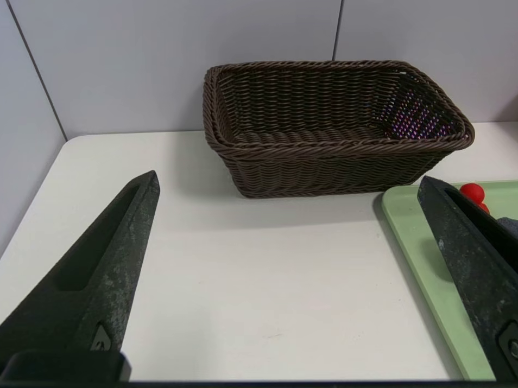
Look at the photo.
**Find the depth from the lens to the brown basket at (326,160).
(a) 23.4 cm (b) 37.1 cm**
b

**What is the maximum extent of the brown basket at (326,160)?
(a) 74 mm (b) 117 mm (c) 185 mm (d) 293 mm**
d

